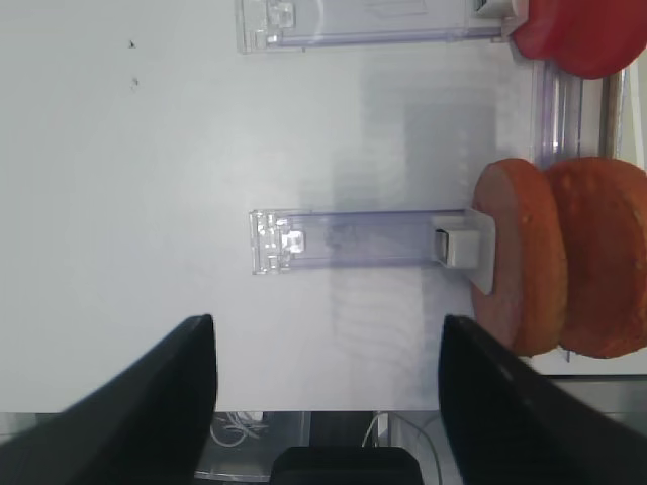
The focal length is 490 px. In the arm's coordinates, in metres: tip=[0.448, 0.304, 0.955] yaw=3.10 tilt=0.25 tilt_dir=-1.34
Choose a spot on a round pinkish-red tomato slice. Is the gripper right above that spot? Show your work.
Round pinkish-red tomato slice: pixel (580, 35)
Going straight down, the gripper lands at: (343, 225)
Error right in the image ≈ 0.108 m
Error up in the image ≈ 0.096 m
Image right, in the arm's axes = (cos(yaw), sin(yaw)) = (cos(3.10), sin(3.10)) = (-0.999, 0.042)
Image up, in the arm's axes = (-sin(yaw), cos(yaw)) = (-0.042, -0.999)
Move = error right · image right + error up · image up = 0.108 · (-0.999, 0.042) + 0.096 · (-0.042, -0.999) = (-0.112, -0.091) m
Goal = tip + move = (0.448, 0.304) + (-0.112, -0.091) = (0.336, 0.213) m
Length of the move = √((-0.112)² + (-0.091)²) = 0.144 m
Lined up (within 0.02 m)? 0.144 ≥ 0.02, so no
